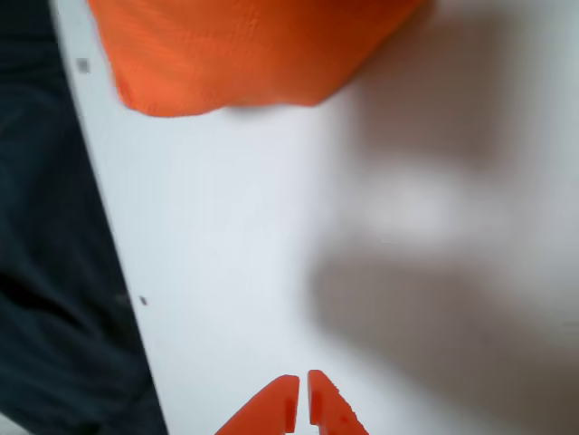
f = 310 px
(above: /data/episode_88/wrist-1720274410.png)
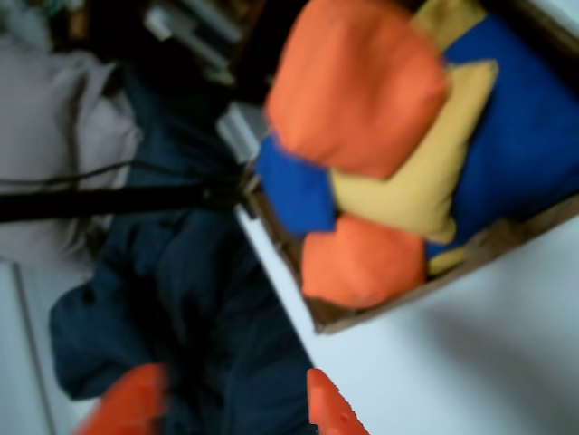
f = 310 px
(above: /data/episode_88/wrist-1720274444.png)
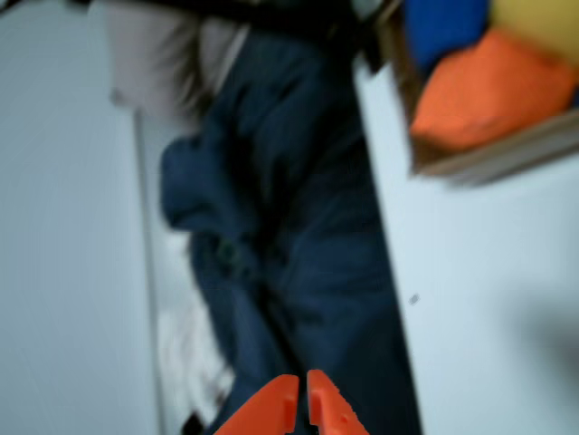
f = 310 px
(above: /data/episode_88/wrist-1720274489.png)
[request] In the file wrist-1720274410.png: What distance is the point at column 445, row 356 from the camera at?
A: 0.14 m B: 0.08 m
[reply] B: 0.08 m
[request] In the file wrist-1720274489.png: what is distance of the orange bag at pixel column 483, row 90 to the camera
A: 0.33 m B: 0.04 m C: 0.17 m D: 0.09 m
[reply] C: 0.17 m
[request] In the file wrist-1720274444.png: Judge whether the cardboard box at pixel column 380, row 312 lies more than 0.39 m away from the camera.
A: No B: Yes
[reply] A: No
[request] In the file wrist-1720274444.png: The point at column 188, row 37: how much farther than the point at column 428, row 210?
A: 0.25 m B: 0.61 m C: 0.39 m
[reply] B: 0.61 m
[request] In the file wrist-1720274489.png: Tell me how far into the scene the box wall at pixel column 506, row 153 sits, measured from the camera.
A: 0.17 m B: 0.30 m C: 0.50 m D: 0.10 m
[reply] A: 0.17 m
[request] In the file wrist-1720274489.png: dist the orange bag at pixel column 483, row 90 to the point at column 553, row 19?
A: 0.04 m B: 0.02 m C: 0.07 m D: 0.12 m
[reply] A: 0.04 m
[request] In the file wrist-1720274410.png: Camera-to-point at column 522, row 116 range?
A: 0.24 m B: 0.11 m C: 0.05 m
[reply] C: 0.05 m
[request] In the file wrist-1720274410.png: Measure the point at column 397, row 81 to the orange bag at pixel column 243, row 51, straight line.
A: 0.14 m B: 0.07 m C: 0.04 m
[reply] C: 0.04 m
